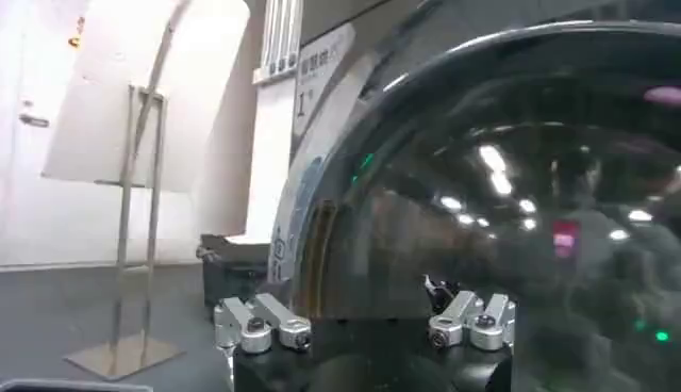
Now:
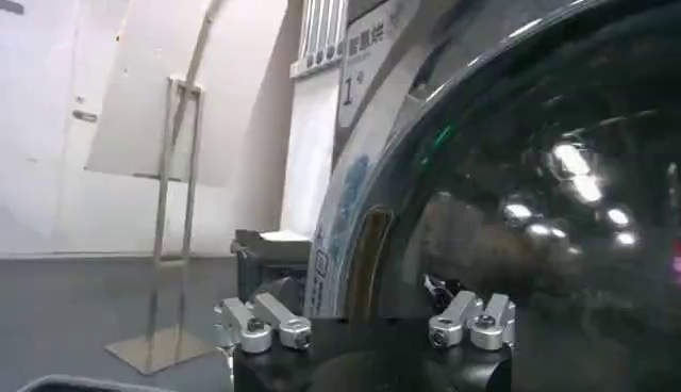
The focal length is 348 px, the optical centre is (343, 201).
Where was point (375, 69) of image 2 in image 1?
[321, 88]
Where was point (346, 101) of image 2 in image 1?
[299, 113]
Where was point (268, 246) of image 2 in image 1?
[234, 250]
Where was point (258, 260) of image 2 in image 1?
[223, 264]
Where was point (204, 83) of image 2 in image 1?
[167, 91]
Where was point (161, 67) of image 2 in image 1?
[122, 75]
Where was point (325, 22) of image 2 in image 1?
[287, 31]
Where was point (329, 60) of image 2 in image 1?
[291, 68]
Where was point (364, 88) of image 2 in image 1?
[314, 102]
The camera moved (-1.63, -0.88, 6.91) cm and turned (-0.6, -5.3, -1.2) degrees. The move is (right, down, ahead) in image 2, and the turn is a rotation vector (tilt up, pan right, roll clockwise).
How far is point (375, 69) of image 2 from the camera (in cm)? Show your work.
Same point in image 1: (321, 88)
Lens distortion: small
Without the rotation = (321, 88) rotated by (0.6, 5.3, 1.2) degrees = (356, 84)
Disparity in x = 356 - 375 = -19 px
Pixels from centre = 356 - 343 = 13 px
Depth = (focal length * move right - pixels from centre * move ahead) / disparity = (348 * (-1.63) - 13 * 6.91) / (-19) = (-567.24 - 89.83) / (-19) = -657.07 / (-19) = 34.6 cm
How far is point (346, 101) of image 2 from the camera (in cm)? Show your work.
Same point in image 1: (299, 113)
Lens distortion: small
Without the rotation = (299, 113) rotated by (0.6, 5.3, 1.2) degrees = (333, 109)
Disparity in x = 333 - 346 = -13 px
Pixels from centre = 333 - 343 = -10 px
Depth = (focal length * move right - pixels from centre * move ahead) / disparity = (348 * (-1.63) - (-10) * 6.91) / (-13) = (-567.24 - (-69.1)) / (-13) = -498.14 / (-13) = 38.3 cm
